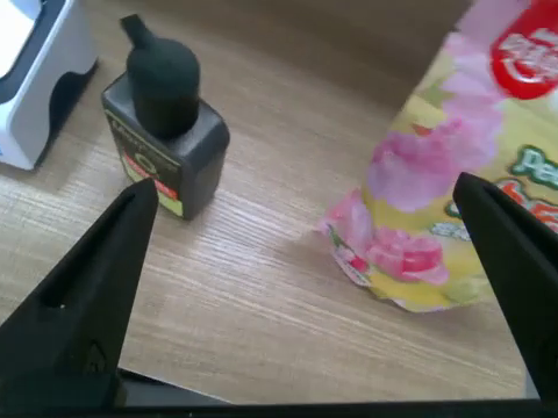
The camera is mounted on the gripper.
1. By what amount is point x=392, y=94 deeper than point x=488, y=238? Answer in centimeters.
26.1 cm
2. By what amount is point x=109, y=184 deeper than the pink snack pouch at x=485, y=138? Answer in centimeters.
11.2 cm
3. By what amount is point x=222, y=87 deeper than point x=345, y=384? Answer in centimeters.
4.9 cm
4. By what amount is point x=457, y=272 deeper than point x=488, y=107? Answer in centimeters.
7.6 cm
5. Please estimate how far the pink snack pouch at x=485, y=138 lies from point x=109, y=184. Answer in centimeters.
23.3 cm
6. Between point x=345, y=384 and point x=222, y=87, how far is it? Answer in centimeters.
24.9 cm
